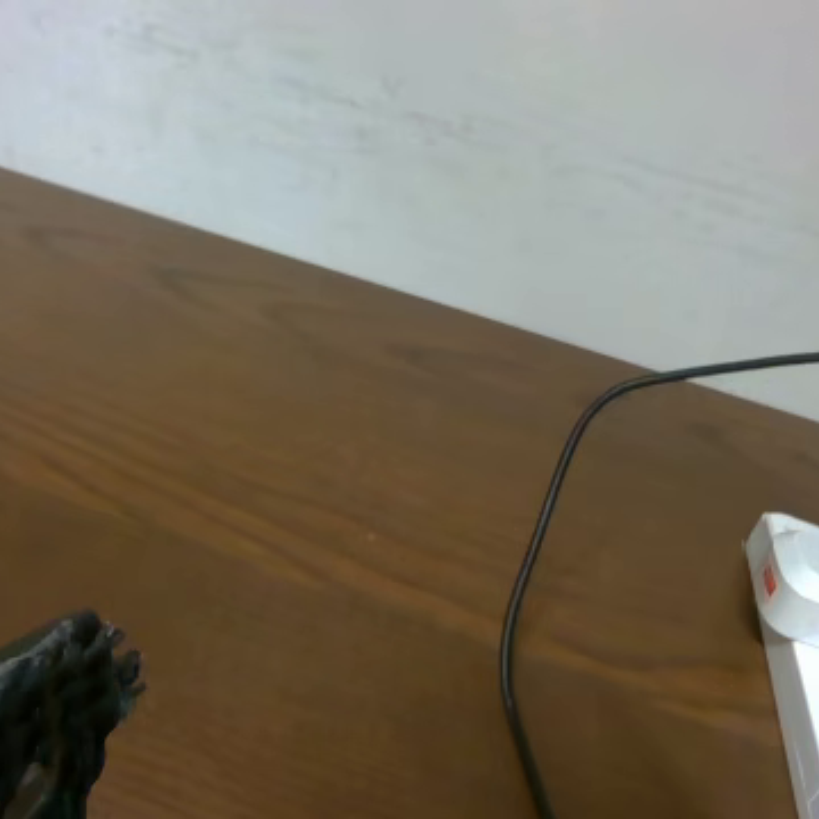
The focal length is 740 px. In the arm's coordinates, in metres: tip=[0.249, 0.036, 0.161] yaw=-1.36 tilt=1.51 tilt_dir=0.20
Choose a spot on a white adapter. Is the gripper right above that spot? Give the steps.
White adapter: pixel (813, 583)
Going straight down, the gripper lands: below the picture
Gap right in the picture: about 0.177 m
Gap up in the picture: about 0.185 m
Picture right, in the arm's axes = (cos(yaw), sin(yaw)) = (cos(-1.36), sin(-1.36)) = (0.209, -0.978)
Picture up, in the arm's axes = (-sin(yaw), cos(yaw)) = (0.978, 0.209)
Move = gap right * picture right + gap up * picture up = 0.177 * (0.209, -0.978) + 0.185 * (0.978, 0.209) = (0.218, -0.134) m
Goal = tip + move = (0.249, 0.036) + (0.218, -0.134) = (0.467, -0.098) m
Distance to move = sqrt(0.218^2 + (-0.134)^2) = 0.256 m
Lined up (within 0.02 m)? 0.256 >= 0.02, so no
